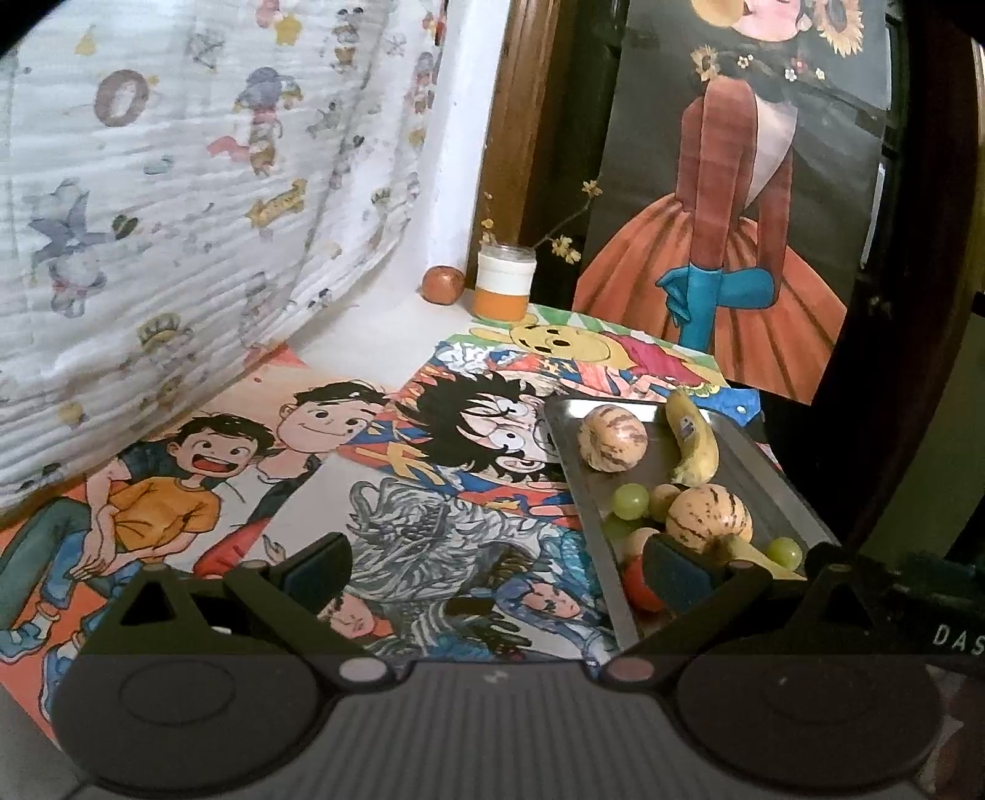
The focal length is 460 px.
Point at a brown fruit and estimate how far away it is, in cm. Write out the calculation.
Pixel: (442, 284)
Endpoints: (421, 285), (464, 285)
Size in the image = 464 − 421 = 43 px
True size ≈ 6.6 cm
Distance = focal length × true size ÷ size in the image = 460 × 6.6 ÷ 43 = 70.6 cm
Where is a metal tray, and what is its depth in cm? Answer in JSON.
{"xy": [774, 504], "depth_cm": 32.7}
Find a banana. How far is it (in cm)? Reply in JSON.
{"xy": [695, 437], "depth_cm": 35.2}
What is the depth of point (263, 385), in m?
0.36
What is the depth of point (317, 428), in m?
0.33
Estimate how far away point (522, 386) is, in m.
0.47
